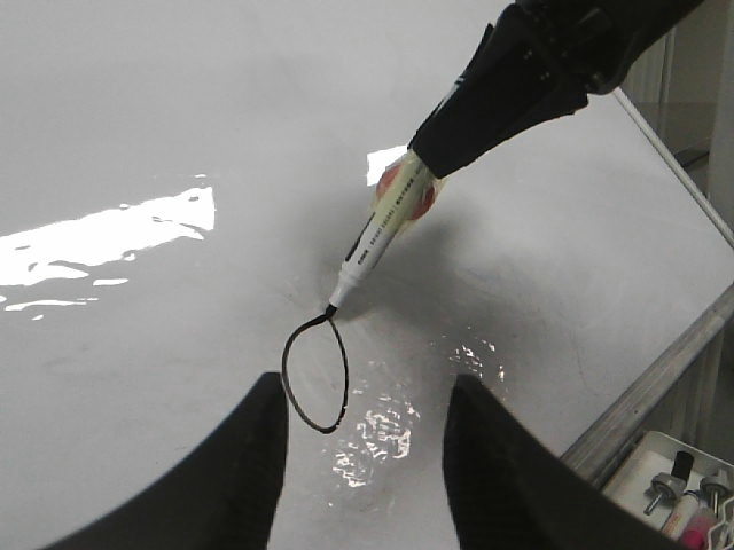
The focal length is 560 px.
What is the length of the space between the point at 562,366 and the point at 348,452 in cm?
17.4

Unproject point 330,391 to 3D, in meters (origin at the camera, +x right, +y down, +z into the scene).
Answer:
(-0.017, 0.066, 0.268)

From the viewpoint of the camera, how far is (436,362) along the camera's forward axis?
31.1 centimetres

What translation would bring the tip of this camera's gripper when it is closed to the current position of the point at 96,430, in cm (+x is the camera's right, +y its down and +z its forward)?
(-9.9, 3.3, 9.4)

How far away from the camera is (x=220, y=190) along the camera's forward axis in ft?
0.95

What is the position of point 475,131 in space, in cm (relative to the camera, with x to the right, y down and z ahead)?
(4.8, -5.4, 25.5)

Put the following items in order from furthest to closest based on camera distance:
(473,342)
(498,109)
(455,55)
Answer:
(455,55) → (473,342) → (498,109)

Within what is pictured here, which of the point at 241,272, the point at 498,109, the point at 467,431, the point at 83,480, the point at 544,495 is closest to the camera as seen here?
the point at 544,495

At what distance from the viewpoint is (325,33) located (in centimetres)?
40.0

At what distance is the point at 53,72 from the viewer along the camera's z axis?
0.27m

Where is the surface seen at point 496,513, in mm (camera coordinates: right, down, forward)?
(19, 38, 83)

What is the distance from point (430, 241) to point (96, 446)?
0.22 m

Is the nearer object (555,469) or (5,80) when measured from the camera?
(555,469)

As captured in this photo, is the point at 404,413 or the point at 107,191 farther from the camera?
the point at 404,413

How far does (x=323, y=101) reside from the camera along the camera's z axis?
366 mm

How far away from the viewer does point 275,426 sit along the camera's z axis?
98mm

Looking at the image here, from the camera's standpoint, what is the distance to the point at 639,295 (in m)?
0.46

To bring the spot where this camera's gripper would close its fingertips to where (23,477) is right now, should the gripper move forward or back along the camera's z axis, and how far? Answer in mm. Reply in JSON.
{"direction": "forward", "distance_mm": 76}

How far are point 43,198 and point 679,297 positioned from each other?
481mm

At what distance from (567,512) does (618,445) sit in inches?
12.47

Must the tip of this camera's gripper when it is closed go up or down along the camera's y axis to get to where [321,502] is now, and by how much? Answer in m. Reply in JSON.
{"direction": "down", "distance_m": 0.073}

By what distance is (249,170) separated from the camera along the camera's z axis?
305mm

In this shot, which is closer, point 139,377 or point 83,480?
point 83,480

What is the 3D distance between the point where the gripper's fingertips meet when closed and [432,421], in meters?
0.19

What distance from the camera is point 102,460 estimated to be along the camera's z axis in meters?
0.21

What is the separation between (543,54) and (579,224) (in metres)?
0.26

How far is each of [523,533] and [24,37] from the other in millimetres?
305
